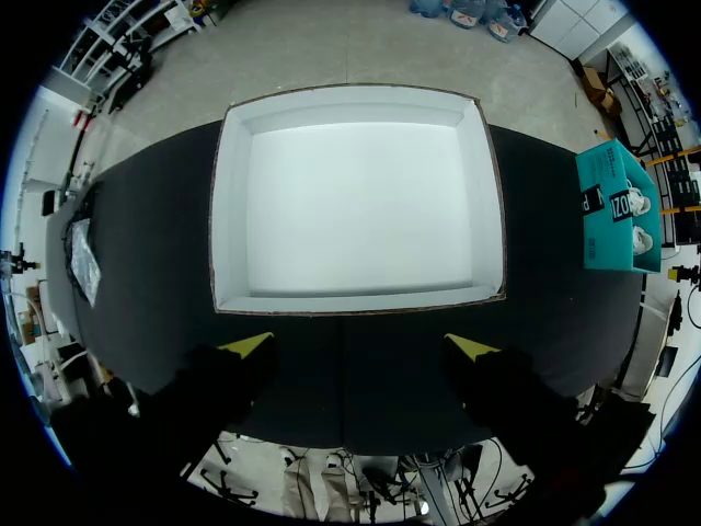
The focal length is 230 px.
depth at point column 269, row 173 = 34.6 centimetres
farther from camera (point column 204, row 105 vs point column 323, row 174) = point column 204, row 105
point column 284, row 194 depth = 34.7 centimetres
